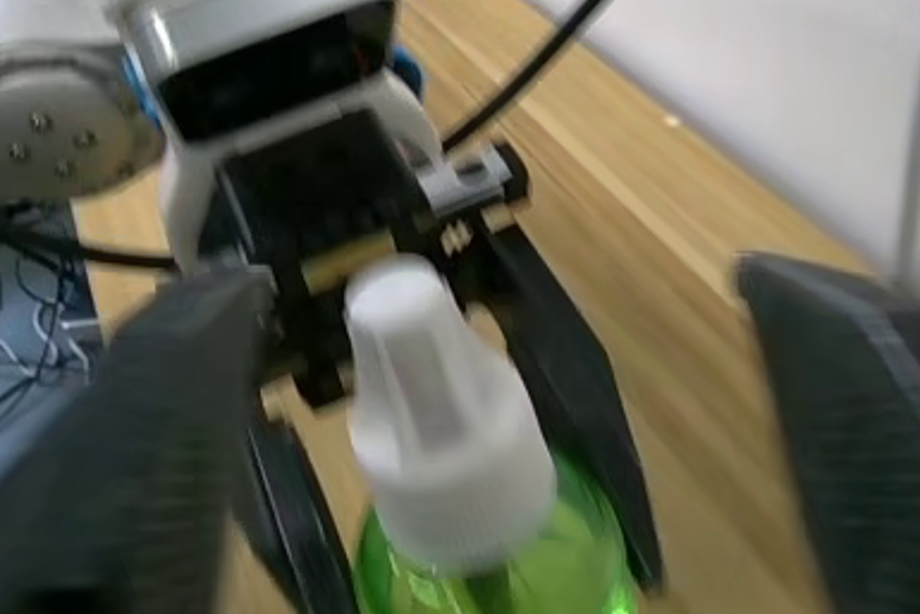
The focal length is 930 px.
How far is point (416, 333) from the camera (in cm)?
12.1
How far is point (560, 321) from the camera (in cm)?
17.8
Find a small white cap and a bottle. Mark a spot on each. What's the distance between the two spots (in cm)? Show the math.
Small white cap: at (452, 452), depth ≈ 12.9 cm
Bottle: at (495, 591), depth ≈ 13.8 cm
Difference in the image plane ≈ 2.4 cm
Depth difference = 13.8 - 12.9 = 0.9 cm
Straight-line distance = √(difference in the image plane² + depth difference²) = √(2.4² + 0.9²) = 2.6 cm
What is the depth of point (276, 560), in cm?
15.3
